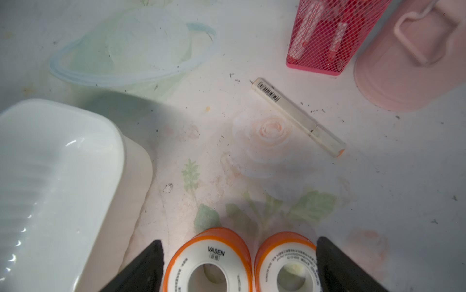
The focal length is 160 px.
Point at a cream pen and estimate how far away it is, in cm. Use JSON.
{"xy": [297, 116], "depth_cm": 19.7}
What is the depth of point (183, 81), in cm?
23.7
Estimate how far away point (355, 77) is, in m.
0.20
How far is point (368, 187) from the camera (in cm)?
17.8
